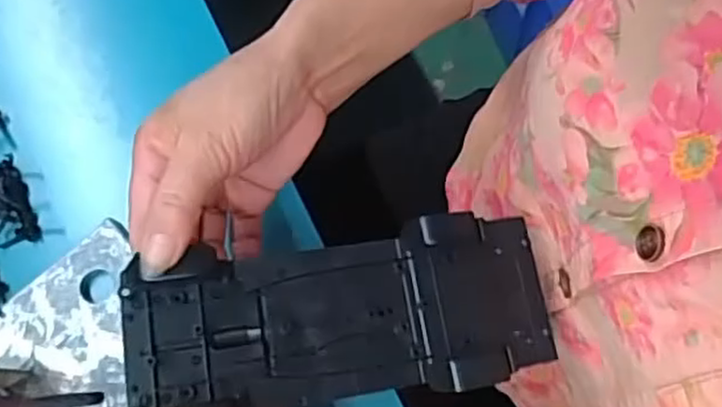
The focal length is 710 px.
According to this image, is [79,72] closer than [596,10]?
No

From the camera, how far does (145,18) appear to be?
45.0 centimetres

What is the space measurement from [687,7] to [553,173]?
10.0 cm

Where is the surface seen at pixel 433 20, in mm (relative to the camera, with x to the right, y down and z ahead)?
(38, -98, 372)

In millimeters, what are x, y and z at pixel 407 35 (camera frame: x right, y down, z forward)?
(25, -89, 370)

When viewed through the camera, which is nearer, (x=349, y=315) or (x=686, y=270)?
(x=686, y=270)

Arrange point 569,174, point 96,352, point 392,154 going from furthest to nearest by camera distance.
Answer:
1. point 392,154
2. point 96,352
3. point 569,174

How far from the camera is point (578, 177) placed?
316 millimetres

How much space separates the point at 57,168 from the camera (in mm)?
424

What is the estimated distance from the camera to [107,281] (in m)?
0.394

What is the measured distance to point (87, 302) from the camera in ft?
1.280

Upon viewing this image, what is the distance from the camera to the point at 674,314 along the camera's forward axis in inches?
11.21

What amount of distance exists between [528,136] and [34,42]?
313mm

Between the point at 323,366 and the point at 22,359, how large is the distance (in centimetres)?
17.5

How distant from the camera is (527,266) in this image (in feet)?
1.160

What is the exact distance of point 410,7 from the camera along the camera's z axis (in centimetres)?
36.3

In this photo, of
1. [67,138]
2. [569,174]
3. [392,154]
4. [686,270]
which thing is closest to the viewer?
[686,270]

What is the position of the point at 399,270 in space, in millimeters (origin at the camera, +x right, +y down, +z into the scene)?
(18, 32, 342)

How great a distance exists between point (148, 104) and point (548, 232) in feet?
0.811

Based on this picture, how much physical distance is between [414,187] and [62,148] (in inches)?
11.77

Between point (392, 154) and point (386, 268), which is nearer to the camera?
point (386, 268)

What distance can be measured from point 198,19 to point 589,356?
0.303 metres

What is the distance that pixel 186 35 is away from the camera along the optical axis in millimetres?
442
